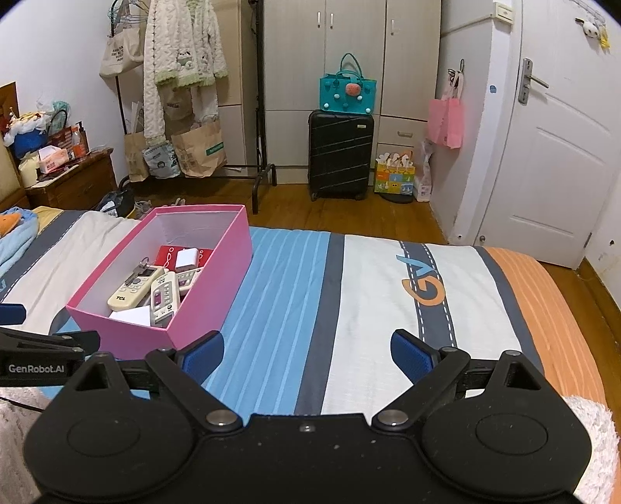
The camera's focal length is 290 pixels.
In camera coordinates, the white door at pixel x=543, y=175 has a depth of 1.0 metres.
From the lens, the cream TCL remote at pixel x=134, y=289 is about 0.4 metres away.
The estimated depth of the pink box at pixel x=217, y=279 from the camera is 0.4 metres.
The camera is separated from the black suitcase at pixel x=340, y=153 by 1.5 metres.
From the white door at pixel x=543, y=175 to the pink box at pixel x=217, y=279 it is 1.5 metres.
